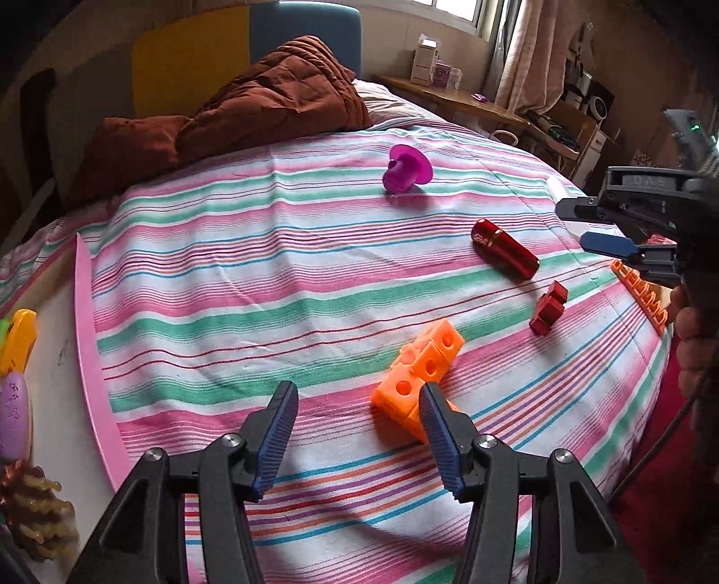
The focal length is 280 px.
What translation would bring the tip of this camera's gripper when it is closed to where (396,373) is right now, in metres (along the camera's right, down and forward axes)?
(0.019, -0.006, -0.001)

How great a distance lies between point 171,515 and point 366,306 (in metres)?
0.157

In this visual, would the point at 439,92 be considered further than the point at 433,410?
Yes

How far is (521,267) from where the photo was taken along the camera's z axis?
210mm

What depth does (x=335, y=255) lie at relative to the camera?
0.207 metres

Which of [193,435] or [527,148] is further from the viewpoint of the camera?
[527,148]

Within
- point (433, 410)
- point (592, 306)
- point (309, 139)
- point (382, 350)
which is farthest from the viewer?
point (309, 139)

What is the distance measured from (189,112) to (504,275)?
888 millimetres

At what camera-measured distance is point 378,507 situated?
0.347ft

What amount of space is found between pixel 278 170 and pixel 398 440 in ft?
0.950

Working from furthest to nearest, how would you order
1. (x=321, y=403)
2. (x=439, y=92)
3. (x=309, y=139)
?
(x=439, y=92) → (x=309, y=139) → (x=321, y=403)

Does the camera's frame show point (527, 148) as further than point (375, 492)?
Yes

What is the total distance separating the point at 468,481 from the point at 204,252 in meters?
0.220

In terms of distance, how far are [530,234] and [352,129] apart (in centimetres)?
32.4

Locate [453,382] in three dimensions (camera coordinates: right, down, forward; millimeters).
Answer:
(58, 41, 155)

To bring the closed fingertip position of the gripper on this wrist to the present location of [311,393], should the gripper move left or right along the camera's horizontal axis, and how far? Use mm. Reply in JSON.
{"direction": "left", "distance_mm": 24}

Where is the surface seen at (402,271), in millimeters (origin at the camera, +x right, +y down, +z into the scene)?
(35, -32, 206)

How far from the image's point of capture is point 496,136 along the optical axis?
0.812 metres

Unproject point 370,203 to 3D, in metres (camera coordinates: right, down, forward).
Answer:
(0.013, -0.109, 0.256)

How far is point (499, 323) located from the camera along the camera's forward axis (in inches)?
7.33

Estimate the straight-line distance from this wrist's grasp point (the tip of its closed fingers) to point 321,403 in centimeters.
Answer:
2.4

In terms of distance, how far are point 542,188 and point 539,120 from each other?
133.6cm

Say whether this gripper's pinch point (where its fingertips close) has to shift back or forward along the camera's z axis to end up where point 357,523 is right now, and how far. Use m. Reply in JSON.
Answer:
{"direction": "back", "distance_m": 0.029}

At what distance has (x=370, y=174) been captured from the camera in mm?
291

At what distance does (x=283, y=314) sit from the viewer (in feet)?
0.556

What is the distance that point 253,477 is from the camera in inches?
2.56

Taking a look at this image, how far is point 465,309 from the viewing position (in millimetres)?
192
